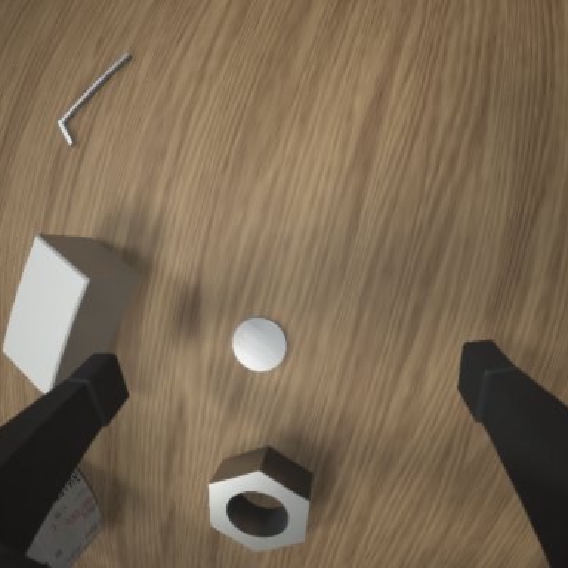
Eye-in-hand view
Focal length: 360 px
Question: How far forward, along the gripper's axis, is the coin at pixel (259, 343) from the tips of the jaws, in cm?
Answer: about 2.9cm

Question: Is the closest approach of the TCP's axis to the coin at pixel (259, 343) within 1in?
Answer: yes

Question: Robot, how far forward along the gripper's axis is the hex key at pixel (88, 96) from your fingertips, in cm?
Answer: about 5.9cm

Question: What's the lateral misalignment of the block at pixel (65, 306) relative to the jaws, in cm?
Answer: left: 7.3cm

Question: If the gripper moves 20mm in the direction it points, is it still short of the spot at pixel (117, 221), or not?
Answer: yes

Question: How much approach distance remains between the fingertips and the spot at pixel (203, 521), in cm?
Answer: about 1.0cm

